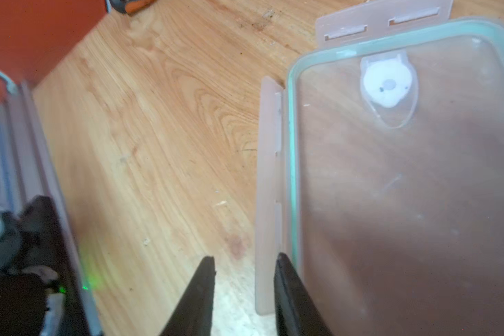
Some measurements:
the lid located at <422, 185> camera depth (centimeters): 13.6
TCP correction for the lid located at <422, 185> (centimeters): right by 10.3; up by 0.3
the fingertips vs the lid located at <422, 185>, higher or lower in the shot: lower
